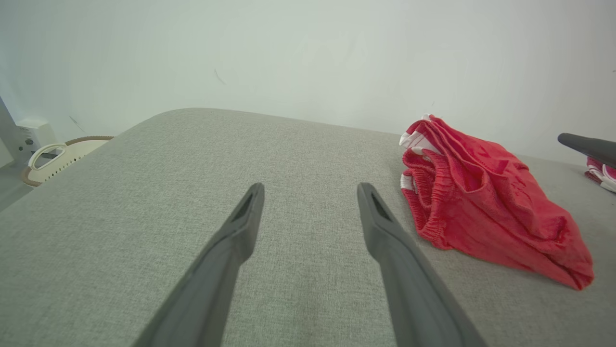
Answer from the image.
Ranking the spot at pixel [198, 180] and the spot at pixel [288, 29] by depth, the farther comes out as the spot at pixel [288, 29].
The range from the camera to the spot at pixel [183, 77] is 55.2 cm.
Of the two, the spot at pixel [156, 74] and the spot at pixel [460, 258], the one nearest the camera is the spot at pixel [460, 258].
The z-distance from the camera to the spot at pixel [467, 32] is 46.8 cm.
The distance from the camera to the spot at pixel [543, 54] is 47.6 cm.
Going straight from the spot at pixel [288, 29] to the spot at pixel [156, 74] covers 33.7 cm.
